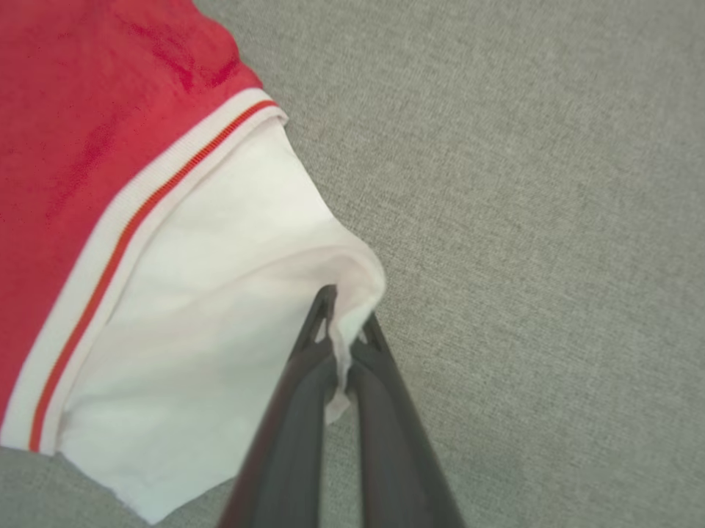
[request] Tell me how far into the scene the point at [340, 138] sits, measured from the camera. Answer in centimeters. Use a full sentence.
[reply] The depth of the point at [340, 138] is 14.4 centimeters.
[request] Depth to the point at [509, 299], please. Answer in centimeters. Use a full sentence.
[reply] From the viewpoint of this photo, the point at [509, 299] is 14.7 centimeters away.
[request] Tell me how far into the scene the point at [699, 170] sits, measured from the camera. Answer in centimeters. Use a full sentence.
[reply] Measured from the camera, the point at [699, 170] is 16.9 centimeters away.
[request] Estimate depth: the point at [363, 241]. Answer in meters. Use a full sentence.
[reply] The range from the camera to the point at [363, 241] is 0.141 meters.
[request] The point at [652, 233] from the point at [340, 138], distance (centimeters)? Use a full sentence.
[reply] distance from the point at [652, 233] to the point at [340, 138] is roughly 14.0 centimeters
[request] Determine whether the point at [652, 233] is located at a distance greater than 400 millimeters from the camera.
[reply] No.
